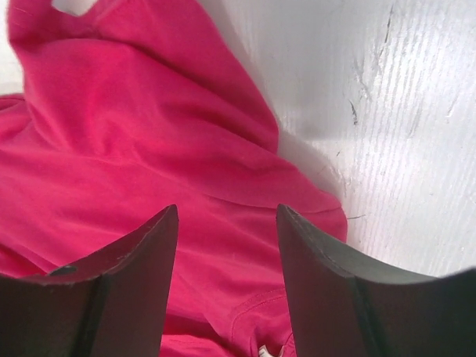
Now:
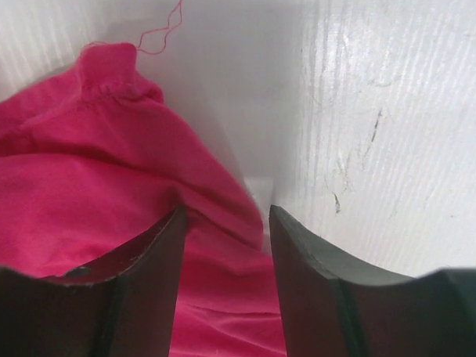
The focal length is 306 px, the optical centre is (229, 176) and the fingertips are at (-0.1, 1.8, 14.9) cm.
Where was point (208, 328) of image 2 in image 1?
[223, 224]
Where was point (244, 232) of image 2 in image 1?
[260, 134]
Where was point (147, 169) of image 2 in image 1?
[178, 68]
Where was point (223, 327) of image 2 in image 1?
[238, 224]
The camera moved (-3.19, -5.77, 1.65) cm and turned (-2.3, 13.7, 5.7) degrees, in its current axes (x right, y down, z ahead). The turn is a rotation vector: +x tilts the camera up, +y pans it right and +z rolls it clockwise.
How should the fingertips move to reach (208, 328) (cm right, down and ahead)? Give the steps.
Match in image 1: (223, 224)
Lens distortion: small
Corrected for the turn = (223, 224) rotated by (2.3, -13.7, -5.7) degrees = (153, 217)
Disparity in y = 217 - 328 = -111 px
Pixels from centre = 217 - 176 = 41 px
Depth = (focal length * move down - pixels from centre * move ahead) / disparity = (306 * (-5.77) - 41 * 1.65) / (-111) = (-1765.62 - 67.65) / (-111) = -1833.27 / (-111) = 16.5 cm
Right of the camera = (x - centre x) * depth / focal length = (208 - 229) * 16.5 / 306 = -1.1 cm
Down from the camera = (y - centre y) * depth / focal length = (328 - 176) * 16.5 / 306 = 8.2 cm
Offset = (right, down, depth) - fingertips = (-1.1, 8.2, 16.5) - (-0.1, 1.8, 14.9) = (-1.0, 6.4, 1.6) cm
Is that point where the fingertips would close? no
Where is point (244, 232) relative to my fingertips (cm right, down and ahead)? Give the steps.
Match in image 1: (260, 134)
Lens distortion: small
Corrected for the turn = (260, 134) rotated by (2.3, -13.7, -5.7) degrees = (181, 122)
Disparity in y = 122 - 232 = -110 px
Pixels from centre = 122 - 176 = -54 px
Depth = (focal length * move down - pixels from centre * move ahead) / disparity = (306 * (-5.77) - (-54) * 1.65) / (-110) = (-1765.62 - (-89.1)) / (-110) = -1676.52 / (-110) = 15.2 cm
Right of the camera = (x - centre x) * depth / focal length = (244 - 229) * 15.2 / 306 = 0.7 cm
Down from the camera = (y - centre y) * depth / focal length = (232 - 176) * 15.2 / 306 = 2.8 cm
Offset = (right, down, depth) - fingertips = (0.7, 2.8, 15.2) - (-0.1, 1.8, 14.9) = (0.8, 1.0, 0.3) cm
Is that point where the fingertips would close? yes
